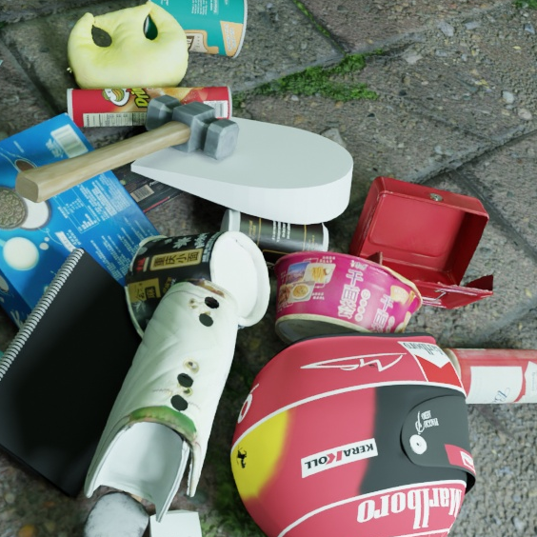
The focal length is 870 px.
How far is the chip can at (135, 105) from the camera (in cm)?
117.5
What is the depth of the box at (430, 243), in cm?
112.9
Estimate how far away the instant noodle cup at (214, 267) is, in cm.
95.6
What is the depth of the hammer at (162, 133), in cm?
100.8
